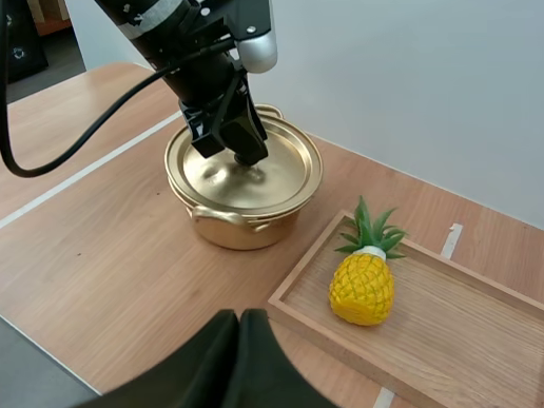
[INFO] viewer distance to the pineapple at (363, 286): 36 centimetres
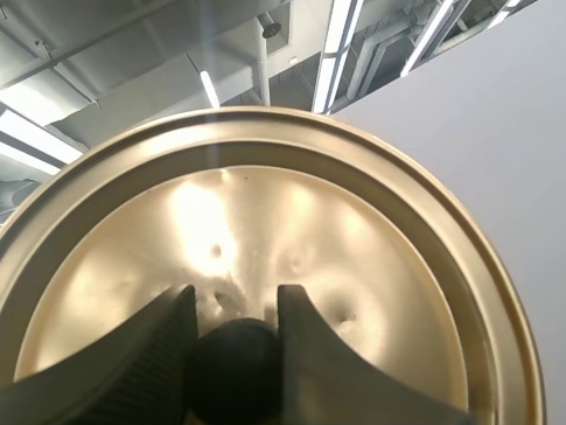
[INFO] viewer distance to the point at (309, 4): 299 centimetres
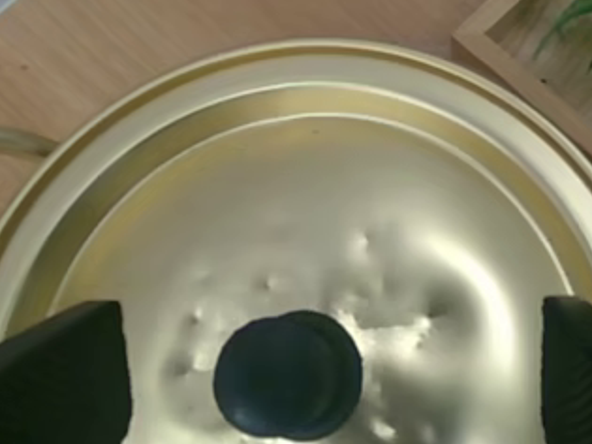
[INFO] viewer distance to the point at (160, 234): 19 centimetres
